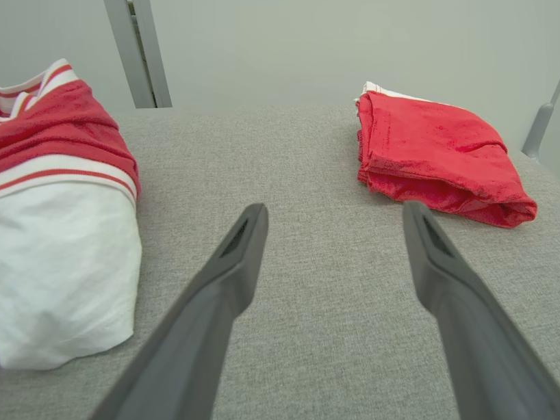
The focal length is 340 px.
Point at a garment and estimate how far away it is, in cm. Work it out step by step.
Pixel: (433, 153)
Endpoints: (357, 134), (519, 180)
Size in the image = √((519 − 357)² + (180 − 134)²) = 168 px
True size ≈ 13.9 cm
Distance from the camera = focal length × true size ÷ size in the image = 340 × 13.9 ÷ 168 = 28.1 cm
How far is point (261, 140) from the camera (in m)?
0.36
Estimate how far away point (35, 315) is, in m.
0.15
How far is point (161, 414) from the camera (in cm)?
5.3
